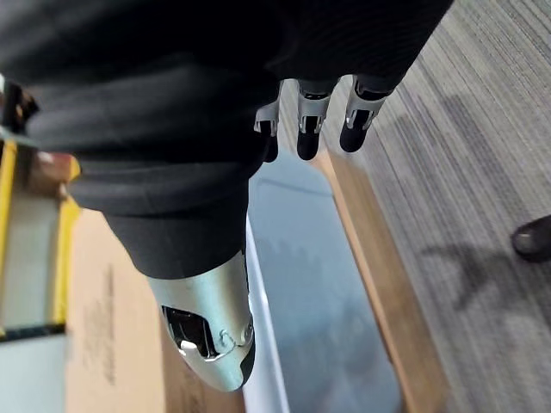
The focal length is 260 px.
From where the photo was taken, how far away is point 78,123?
4.2 cm

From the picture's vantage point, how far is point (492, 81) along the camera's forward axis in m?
0.502

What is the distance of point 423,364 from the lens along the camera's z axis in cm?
46.9

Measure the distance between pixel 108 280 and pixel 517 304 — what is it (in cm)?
63.0

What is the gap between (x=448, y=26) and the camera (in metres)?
0.560

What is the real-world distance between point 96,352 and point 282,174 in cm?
31.4

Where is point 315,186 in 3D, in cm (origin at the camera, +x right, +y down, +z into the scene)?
(8.5, -5.6, 48.2)

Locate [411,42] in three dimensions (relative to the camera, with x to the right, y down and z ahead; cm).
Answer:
(3.5, -4.3, 6.5)

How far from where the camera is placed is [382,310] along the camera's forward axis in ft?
1.465

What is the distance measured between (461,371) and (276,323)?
0.479 m

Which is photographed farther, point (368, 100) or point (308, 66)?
point (368, 100)

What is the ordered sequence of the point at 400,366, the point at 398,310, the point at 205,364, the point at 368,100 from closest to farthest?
the point at 205,364 → the point at 368,100 → the point at 400,366 → the point at 398,310

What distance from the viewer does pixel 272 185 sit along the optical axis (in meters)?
0.366

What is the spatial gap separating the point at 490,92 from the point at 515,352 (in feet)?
1.576

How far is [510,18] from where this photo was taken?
0.486m

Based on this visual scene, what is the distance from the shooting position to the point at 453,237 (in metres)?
0.526

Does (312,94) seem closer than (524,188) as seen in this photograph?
Yes

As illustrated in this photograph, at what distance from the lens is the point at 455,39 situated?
0.548 m

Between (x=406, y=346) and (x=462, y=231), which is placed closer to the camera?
(x=406, y=346)

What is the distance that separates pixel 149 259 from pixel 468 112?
67.0 cm

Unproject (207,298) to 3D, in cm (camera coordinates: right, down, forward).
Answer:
(-1.6, 2.1, 6.6)

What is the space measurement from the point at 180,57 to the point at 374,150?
0.687 meters

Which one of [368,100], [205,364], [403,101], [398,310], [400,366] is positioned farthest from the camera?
[403,101]
